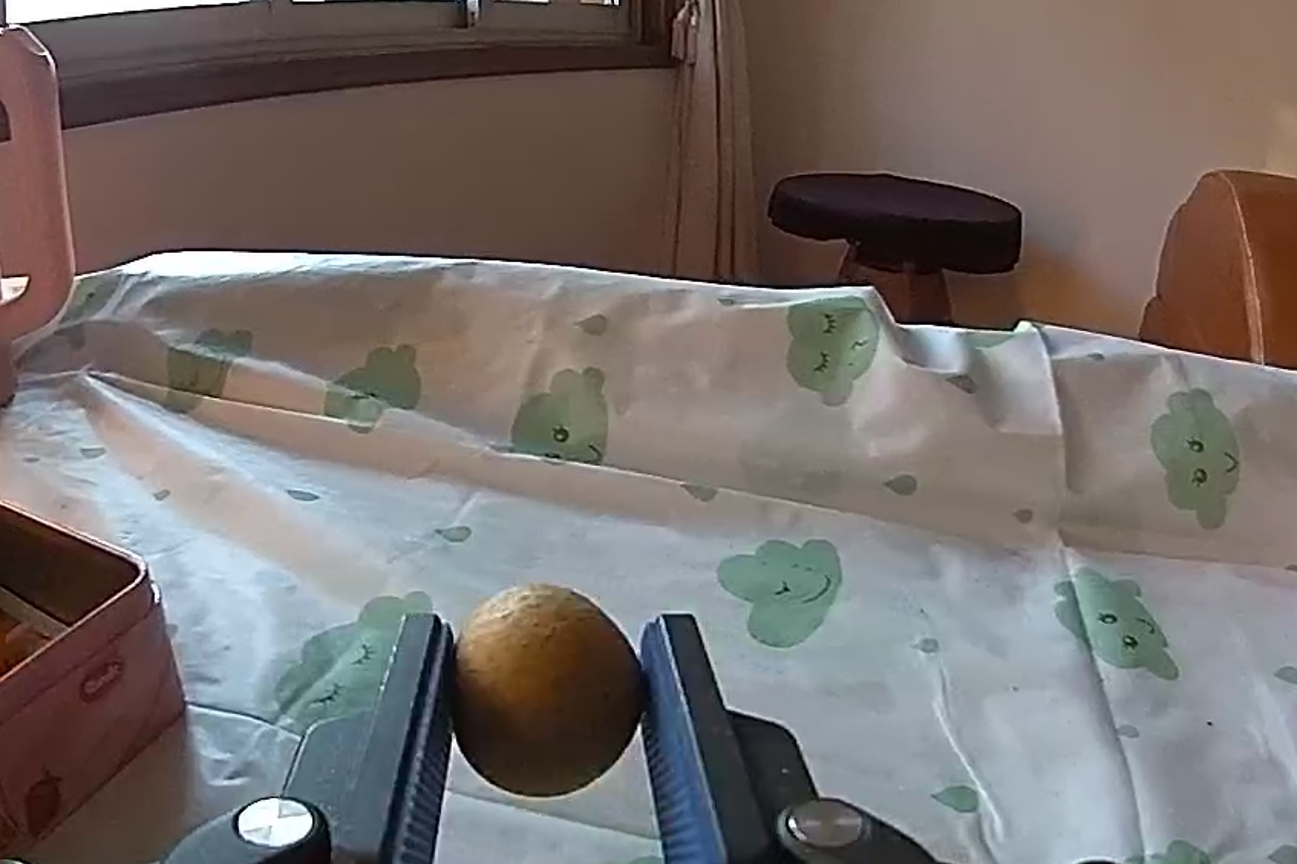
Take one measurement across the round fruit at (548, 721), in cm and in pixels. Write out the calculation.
Real size ≈ 2.7 cm
Opposite edges: (548, 584), (548, 797)
Size in the image = 797 − 584 = 213 px
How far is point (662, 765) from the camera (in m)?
0.098
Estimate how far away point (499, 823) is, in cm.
22.1
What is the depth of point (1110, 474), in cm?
33.9
